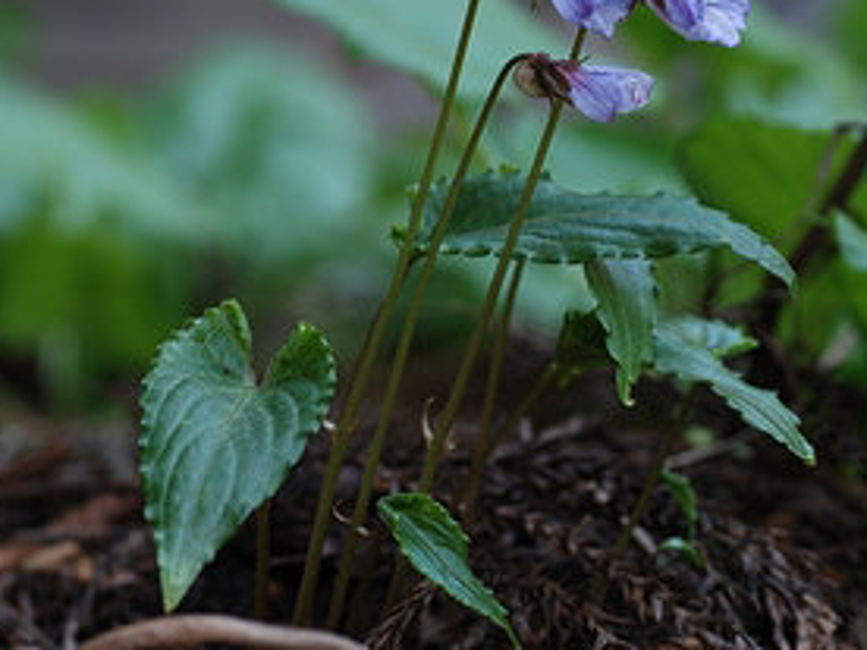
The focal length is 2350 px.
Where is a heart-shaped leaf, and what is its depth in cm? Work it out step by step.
Location: (592, 224)
Edge pixels: (428, 211), (783, 259)
Size in the image = √((783 − 428)² + (259 − 211)²) = 358 px
Physical size ≈ 4.8 cm
Depth = focal length × physical size ÷ size in the image = 2350 × 4.8 ÷ 358 = 31.5 cm
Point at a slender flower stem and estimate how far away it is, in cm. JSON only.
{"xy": [391, 296], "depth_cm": 31.4}
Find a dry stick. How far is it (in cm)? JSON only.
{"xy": [268, 645], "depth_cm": 27.9}
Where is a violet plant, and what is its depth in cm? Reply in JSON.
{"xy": [450, 215], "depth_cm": 33.0}
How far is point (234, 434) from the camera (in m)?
0.30
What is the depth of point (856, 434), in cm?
38.2
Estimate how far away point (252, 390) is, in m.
0.31
